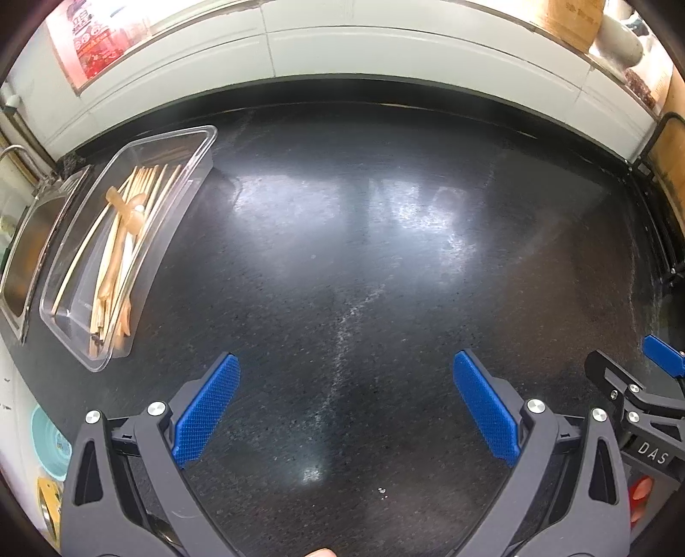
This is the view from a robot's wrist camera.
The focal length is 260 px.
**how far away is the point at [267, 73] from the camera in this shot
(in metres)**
0.261 m

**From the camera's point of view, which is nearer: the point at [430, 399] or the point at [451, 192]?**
The point at [430, 399]

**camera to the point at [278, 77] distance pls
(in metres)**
0.266 m

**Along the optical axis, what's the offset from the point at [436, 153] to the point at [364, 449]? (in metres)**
-0.095 m

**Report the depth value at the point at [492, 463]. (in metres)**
0.123 m

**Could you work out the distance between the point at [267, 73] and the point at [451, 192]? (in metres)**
0.283 m

